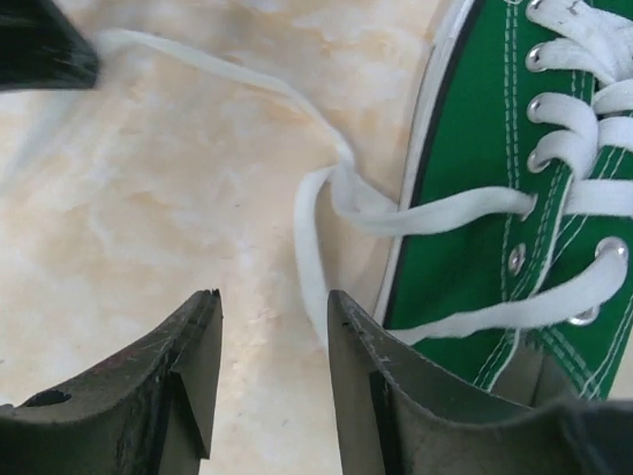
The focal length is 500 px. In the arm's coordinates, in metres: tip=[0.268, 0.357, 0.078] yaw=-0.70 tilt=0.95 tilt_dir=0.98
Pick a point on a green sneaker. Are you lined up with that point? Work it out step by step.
Green sneaker: at (587, 44)
Where the gripper would land if lowered straight down: (295, 290)
Error right in the image ≈ 0.093 m
Error up in the image ≈ 0.074 m
Image right, in the arm's axes = (cos(yaw), sin(yaw)) = (cos(-0.70), sin(-0.70)) = (0.765, -0.644)
Image up, in the arm's axes = (-sin(yaw), cos(yaw)) = (0.644, 0.765)
Move = error right * image right + error up * image up = 0.093 * (0.765, -0.644) + 0.074 * (0.644, 0.765) = (0.119, -0.003) m
Goal = tip + move = (0.268, 0.357) + (0.119, -0.003) = (0.387, 0.354) m
Distance to move = sqrt(0.119^2 + (-0.003)^2) = 0.119 m
Lined up (within 0.02 m)? 0.119 >= 0.02, so no
